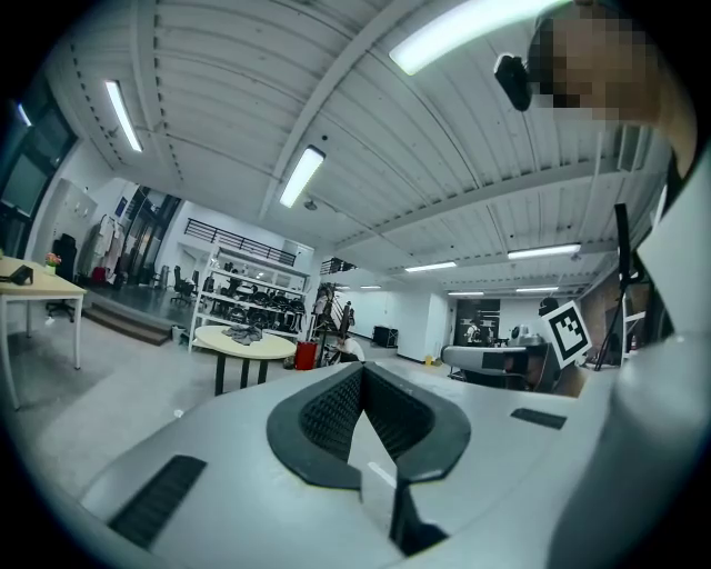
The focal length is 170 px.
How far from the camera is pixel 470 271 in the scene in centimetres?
435.7

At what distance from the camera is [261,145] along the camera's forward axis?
1.54 metres

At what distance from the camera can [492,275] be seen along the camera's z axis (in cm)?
419.1

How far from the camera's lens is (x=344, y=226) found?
336.0cm

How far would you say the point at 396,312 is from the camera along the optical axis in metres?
6.33

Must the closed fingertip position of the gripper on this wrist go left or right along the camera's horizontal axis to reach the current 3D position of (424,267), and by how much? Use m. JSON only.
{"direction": "right", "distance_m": 1.483}

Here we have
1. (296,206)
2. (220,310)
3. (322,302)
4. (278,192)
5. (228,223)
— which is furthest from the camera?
(228,223)

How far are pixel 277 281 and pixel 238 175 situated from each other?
729.2 cm

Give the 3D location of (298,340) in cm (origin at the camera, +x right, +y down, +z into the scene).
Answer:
(-127.2, 118.8, 328.7)

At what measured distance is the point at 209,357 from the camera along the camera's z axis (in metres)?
2.08

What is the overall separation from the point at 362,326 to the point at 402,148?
6767mm

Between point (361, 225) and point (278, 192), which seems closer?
point (278, 192)

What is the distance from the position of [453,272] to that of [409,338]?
2.70 meters

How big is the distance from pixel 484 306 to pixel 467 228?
4.69 meters

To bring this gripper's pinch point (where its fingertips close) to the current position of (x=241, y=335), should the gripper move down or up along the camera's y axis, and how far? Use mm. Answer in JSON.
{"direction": "down", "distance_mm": 452}

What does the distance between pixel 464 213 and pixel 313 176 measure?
229.6 centimetres

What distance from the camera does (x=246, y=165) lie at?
1855 millimetres

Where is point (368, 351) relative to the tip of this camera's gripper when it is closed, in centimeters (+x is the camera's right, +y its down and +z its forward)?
(28.4, 213.7, 505.9)

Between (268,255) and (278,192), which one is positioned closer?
(278,192)

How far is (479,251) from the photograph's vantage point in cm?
311.5

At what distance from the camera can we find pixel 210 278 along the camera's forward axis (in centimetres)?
250.9

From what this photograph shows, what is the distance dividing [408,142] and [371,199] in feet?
3.55

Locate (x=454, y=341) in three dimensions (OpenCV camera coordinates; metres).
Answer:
(3.871, 2.345, 6.053)

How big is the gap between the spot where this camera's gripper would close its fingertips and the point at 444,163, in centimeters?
218.7

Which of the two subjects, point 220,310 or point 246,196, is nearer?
point 246,196

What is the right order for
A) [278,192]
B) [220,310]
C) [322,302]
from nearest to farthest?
[278,192]
[322,302]
[220,310]

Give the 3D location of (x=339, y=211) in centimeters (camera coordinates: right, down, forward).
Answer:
(-30.3, -110.9, 243.9)
